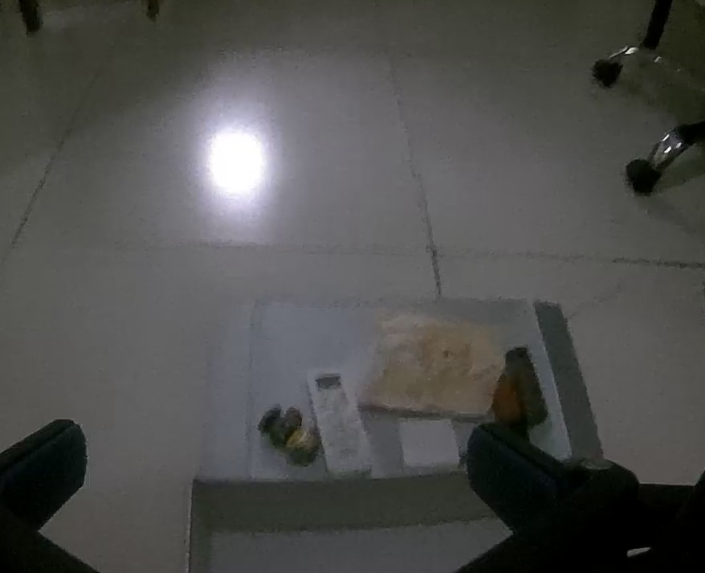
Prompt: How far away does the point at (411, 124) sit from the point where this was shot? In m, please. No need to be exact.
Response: 0.99 metres.

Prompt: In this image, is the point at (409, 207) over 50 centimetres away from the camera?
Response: Yep.

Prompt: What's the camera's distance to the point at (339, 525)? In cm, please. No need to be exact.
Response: 56 centimetres.

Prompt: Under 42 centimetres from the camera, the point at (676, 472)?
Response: Nope.

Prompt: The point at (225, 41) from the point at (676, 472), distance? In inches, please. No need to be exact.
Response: 43 inches.

